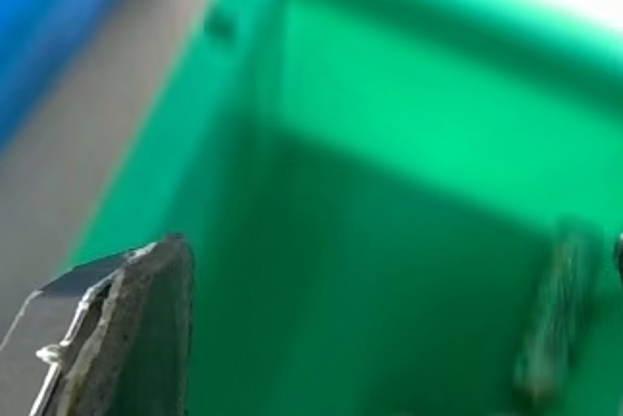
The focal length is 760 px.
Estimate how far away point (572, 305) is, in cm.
19.9
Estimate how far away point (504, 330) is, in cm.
20.3
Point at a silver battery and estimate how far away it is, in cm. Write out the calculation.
Position in the image: (550, 334)
Opposite edges: (532, 400), (582, 222)
Apparent size = √((582 − 532)² + (400 − 222)²) = 185 px
Real size ≈ 5.0 cm
Distance from the camera = focal length × real size / apparent size = 760 × 5.0 / 185 = 20.5 cm
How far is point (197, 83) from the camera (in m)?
0.146
